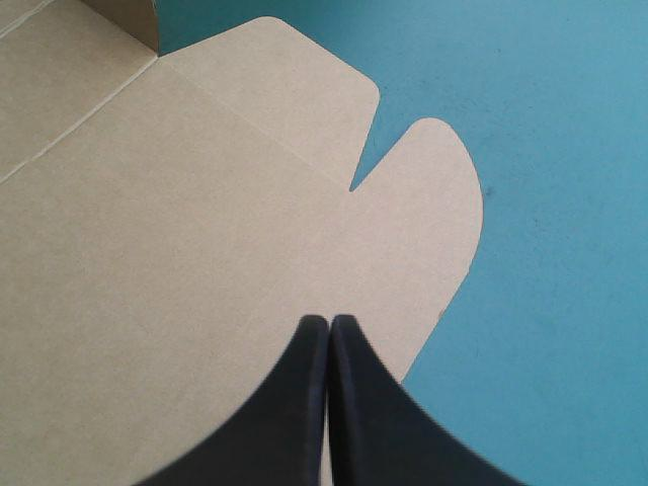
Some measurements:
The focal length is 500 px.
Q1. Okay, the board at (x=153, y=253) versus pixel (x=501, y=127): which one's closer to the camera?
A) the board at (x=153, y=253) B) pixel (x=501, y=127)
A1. A

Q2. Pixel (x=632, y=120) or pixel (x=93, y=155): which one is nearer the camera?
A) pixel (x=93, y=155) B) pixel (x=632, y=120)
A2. A

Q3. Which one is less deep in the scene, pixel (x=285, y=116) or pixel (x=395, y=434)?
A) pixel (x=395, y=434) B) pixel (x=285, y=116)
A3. A

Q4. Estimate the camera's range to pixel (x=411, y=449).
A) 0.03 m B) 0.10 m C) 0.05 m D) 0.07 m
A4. D

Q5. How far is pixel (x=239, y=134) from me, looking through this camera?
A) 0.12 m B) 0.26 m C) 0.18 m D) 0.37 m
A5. D

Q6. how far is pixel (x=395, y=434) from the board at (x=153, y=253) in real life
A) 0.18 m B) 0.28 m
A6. B

